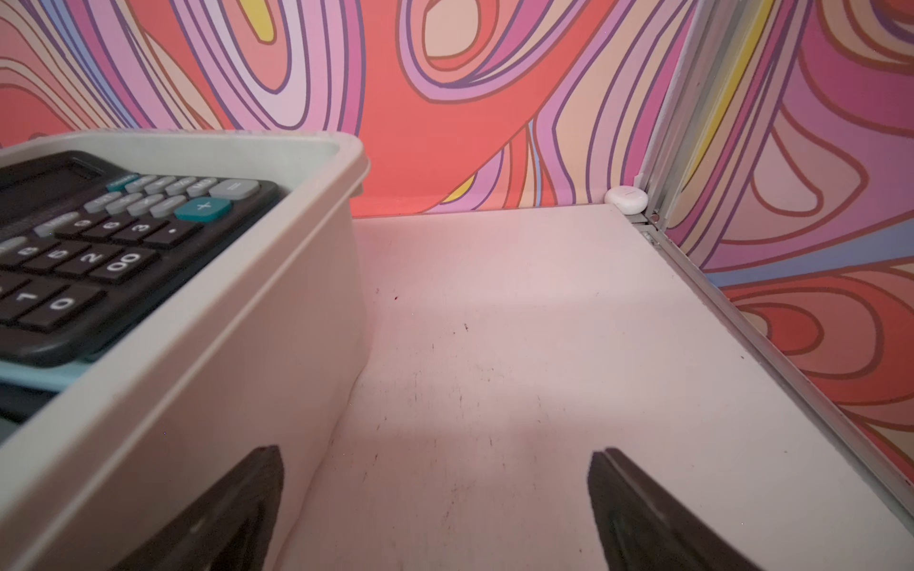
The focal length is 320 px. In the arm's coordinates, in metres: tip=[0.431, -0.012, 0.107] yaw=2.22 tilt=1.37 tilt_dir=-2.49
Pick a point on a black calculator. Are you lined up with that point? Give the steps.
Black calculator: pixel (109, 234)
Spot straight below the gripper: (447, 565)
Error right in the image ≈ -0.145 m
Error up in the image ≈ 0.077 m
Image right, in the arm's axes = (cos(yaw), sin(yaw)) = (cos(2.22), sin(2.22)) = (-0.605, 0.797)
Image up, in the arm's axes = (-sin(yaw), cos(yaw)) = (-0.797, -0.605)
Move = error right × image right + error up × image up = -0.145 × (-0.605, 0.797) + 0.077 × (-0.797, -0.605) = (0.026, -0.162) m
Target = tip + move = (0.431, -0.012) + (0.026, -0.162) = (0.457, -0.174) m
Length of the move = √(0.026² + (-0.162)²) = 0.164 m
Lined up (within 0.02 m)? 0.164 ≥ 0.02, so no
